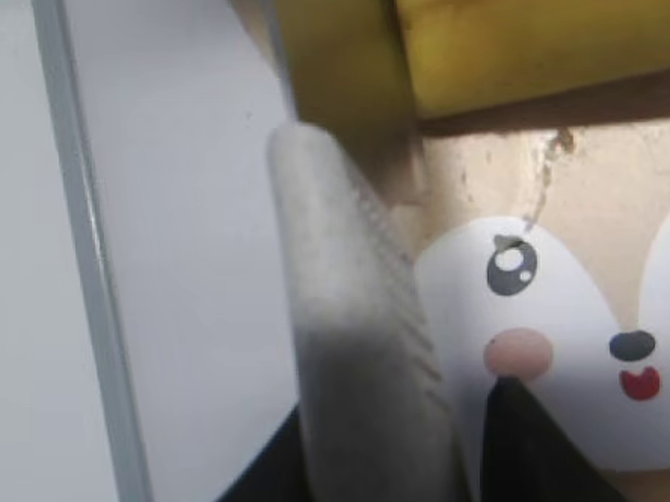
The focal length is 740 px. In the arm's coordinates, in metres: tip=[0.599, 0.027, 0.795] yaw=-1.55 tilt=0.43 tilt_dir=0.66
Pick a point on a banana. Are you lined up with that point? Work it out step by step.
Banana: at (590, 20)
Where the gripper would land: (418, 447)
Error right in the image ≈ 0.026 m
Error up in the image ≈ 0.066 m
Image right, in the arm's axes = (cos(yaw), sin(yaw)) = (cos(-1.55), sin(-1.55)) = (0.021, -1.000)
Image up, in the arm's axes = (-sin(yaw), cos(yaw)) = (1.000, 0.021)
Move = error right × image right + error up × image up = 0.026 × (0.021, -1.000) + 0.066 × (1.000, 0.021) = (0.067, -0.025) m
Target = tip + move = (0.599, 0.027) + (0.067, -0.025) = (0.666, 0.002) m
Distance to move = √(0.067² + (-0.025)²) = 0.072 m
Lined up (within 0.02 m)? 0.072 ≥ 0.02, so no
